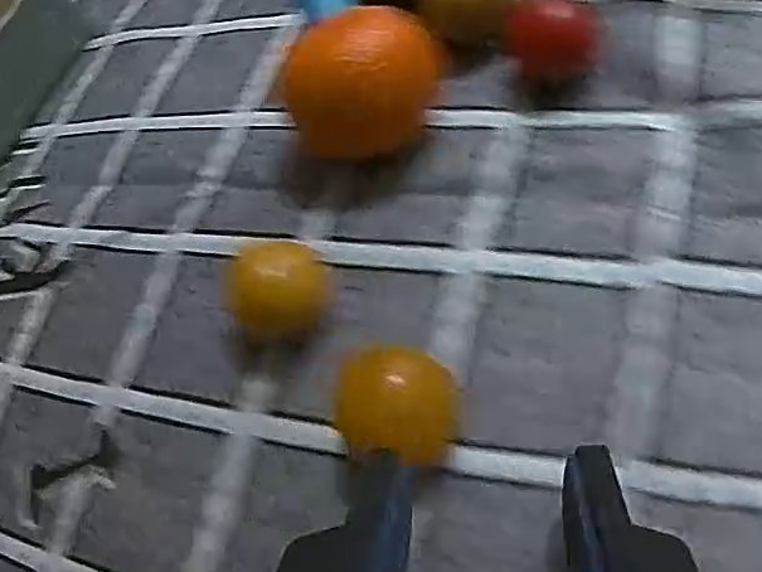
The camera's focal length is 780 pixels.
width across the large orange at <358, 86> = 1.4 inches
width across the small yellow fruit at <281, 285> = 0.9 inches
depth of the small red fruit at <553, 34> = 6.9 inches
